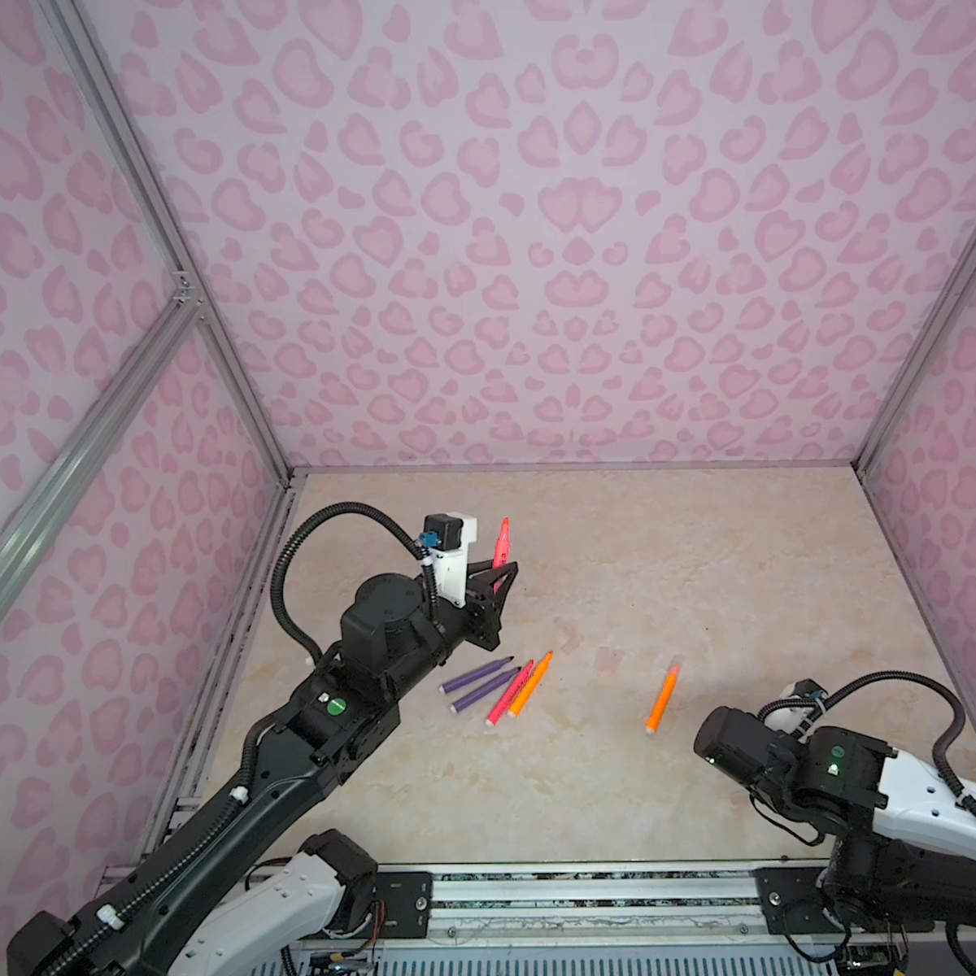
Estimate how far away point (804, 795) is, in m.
0.56
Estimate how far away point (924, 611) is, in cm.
106.6
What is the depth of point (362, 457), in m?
1.25
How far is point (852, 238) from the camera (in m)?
0.92
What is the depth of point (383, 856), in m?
0.80
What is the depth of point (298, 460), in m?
1.25
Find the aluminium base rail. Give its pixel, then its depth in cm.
(700, 889), 75.9 cm
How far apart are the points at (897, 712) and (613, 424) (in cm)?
67.2
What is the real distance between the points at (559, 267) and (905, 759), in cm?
79.3
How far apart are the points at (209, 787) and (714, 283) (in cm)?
106.5
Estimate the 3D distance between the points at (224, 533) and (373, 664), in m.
0.71
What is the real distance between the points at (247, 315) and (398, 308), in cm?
24.9
